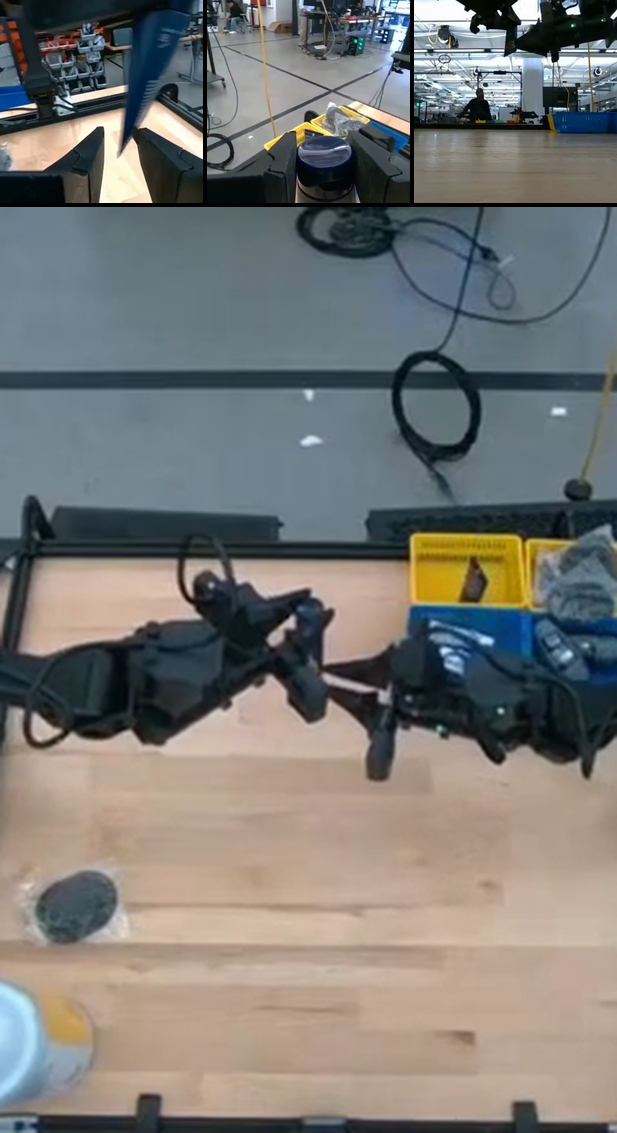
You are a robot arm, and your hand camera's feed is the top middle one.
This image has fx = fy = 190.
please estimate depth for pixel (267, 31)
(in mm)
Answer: 6625 millimeters.
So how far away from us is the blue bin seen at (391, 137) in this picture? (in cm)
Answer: 19.5 centimeters.
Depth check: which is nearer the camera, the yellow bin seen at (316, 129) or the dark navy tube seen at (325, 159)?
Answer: The dark navy tube.
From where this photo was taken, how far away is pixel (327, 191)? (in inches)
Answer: 3.5 inches.
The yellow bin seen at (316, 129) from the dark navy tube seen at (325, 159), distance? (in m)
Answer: 0.423 meters.
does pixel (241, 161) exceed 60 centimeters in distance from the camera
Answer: Yes.
